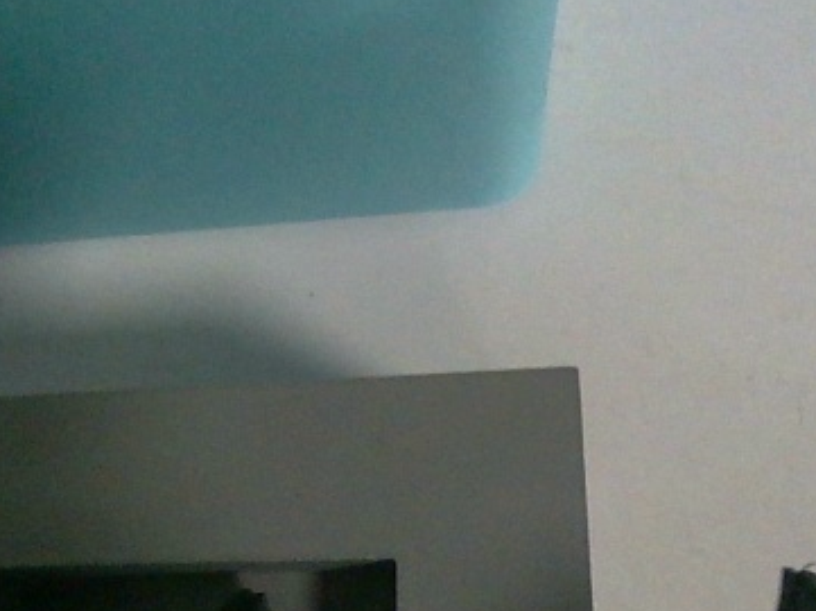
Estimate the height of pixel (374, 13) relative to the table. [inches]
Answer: approximately 3.0 inches
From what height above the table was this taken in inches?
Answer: approximately 7.1 inches
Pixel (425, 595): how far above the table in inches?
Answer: approximately 3.3 inches
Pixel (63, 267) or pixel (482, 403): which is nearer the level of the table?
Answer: pixel (63, 267)
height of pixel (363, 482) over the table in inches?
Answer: approximately 3.3 inches
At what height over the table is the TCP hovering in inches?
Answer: approximately 3.0 inches
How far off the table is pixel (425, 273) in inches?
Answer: approximately 0.0 inches
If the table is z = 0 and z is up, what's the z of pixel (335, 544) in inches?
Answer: approximately 3.3 inches
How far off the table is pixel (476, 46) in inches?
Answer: approximately 2.6 inches
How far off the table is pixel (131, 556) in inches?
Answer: approximately 3.3 inches
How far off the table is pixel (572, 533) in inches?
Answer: approximately 3.3 inches
